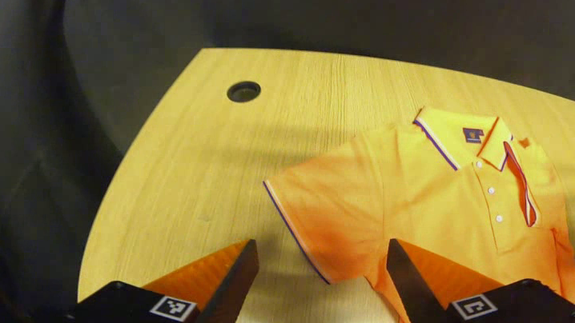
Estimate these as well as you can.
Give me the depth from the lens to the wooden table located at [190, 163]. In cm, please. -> 33 cm
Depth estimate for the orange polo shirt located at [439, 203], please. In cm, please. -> 27 cm
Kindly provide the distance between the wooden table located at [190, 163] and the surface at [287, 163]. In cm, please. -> 13 cm
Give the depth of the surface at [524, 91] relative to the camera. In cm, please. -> 39 cm
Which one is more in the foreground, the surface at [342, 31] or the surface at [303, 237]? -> The surface at [303, 237]
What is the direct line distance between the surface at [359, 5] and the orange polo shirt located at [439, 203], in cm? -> 38 cm
